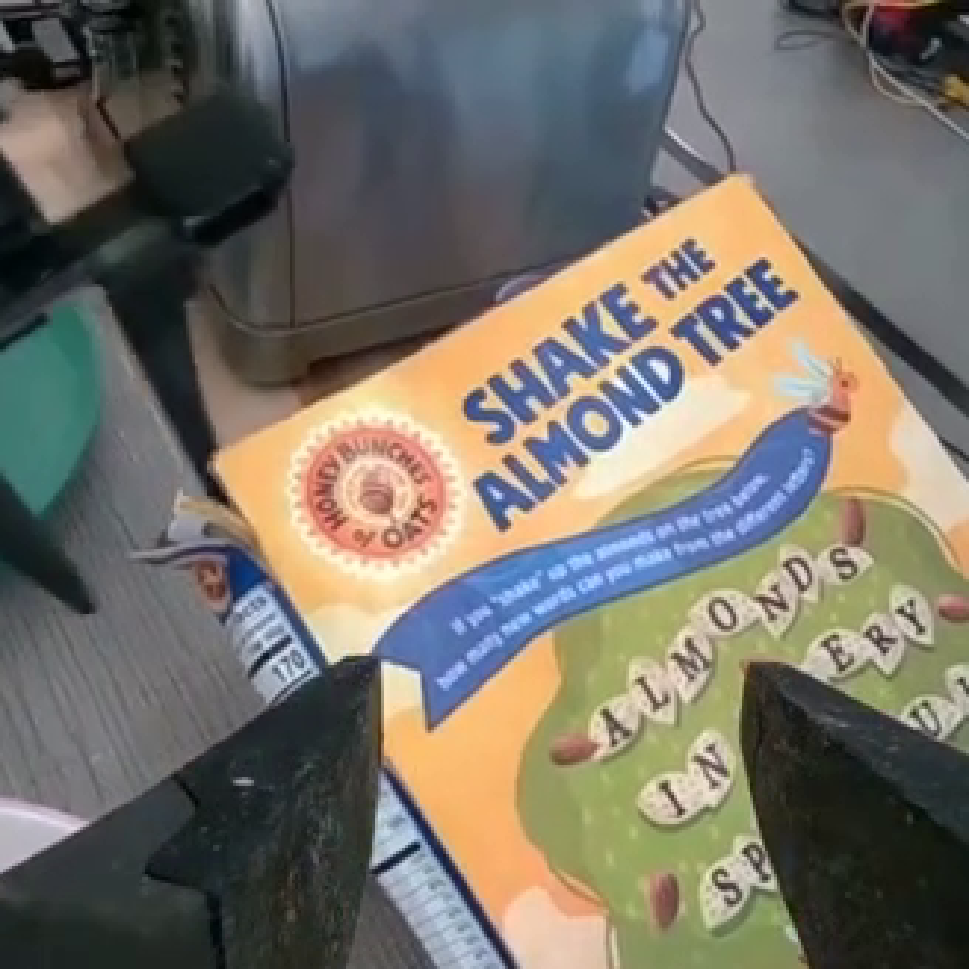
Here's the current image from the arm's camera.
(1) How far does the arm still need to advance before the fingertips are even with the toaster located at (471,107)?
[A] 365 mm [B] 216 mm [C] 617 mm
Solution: [A] 365 mm
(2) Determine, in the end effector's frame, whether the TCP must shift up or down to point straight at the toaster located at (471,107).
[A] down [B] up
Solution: [B] up
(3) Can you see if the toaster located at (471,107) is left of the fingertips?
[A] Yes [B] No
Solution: [A] Yes
